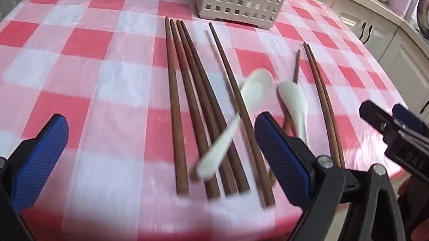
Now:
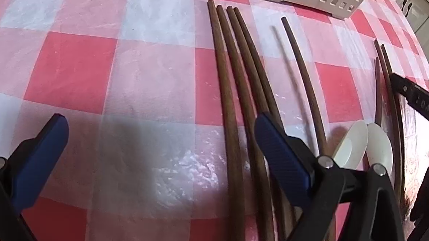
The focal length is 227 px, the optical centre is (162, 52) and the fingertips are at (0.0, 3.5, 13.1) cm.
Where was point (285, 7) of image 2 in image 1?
[218, 22]
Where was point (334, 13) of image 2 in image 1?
[259, 25]
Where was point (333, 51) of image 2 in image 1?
[253, 44]
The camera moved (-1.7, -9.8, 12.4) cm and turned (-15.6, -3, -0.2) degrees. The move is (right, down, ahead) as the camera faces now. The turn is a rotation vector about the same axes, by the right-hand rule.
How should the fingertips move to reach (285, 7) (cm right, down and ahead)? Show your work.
Same point in image 1: (218, 22)
Lens distortion: too large to triangulate
Estimated depth ≈ 20.8 cm
Right of the camera ≈ 12.9 cm
Down from the camera ≈ -4.7 cm
Offset = (right, down, depth) − fingertips = (12.9, -4.7, 20.8) − (0.0, 3.5, 13.1) = (12.9, -8.2, 7.7) cm
Between the fingers? no
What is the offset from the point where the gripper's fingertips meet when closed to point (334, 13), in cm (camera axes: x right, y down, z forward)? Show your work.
Same point in image 1: (259, 25)
Lens distortion: too large to triangulate
Estimated depth ≈ 20.8 cm
Right of the camera ≈ 20.5 cm
Down from the camera ≈ -4.6 cm
Offset = (right, down, depth) − fingertips = (20.5, -4.6, 20.8) − (0.0, 3.5, 13.1) = (20.5, -8.1, 7.7) cm
Between the fingers? no
